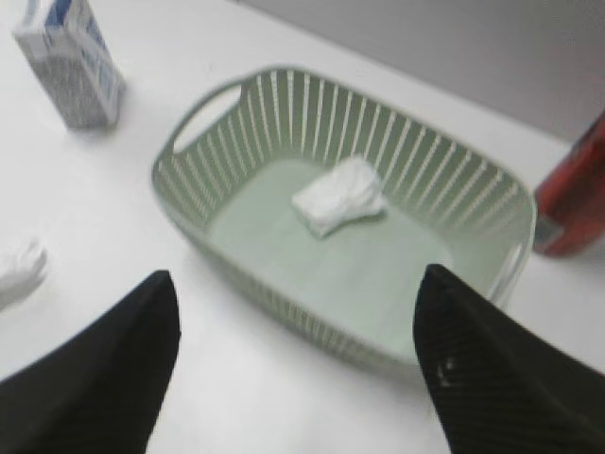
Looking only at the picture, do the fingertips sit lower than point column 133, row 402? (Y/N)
N.
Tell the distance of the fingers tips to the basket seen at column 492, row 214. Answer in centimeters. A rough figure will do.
21cm.
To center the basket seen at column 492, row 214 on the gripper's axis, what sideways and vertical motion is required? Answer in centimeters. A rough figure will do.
Right 12cm, down 5cm.
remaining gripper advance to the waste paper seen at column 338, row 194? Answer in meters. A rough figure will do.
0.21m.
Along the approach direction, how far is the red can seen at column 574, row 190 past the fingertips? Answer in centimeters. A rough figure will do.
17cm.
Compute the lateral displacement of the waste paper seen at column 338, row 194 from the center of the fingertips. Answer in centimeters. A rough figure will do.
Right 3cm.
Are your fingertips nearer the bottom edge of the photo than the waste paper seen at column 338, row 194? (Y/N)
Y.
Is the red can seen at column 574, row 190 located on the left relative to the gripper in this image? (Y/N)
N.
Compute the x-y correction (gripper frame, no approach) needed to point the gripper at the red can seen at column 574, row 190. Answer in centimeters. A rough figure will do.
Right 17cm, down 4cm.
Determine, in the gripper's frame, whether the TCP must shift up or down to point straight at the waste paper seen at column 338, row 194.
Down.
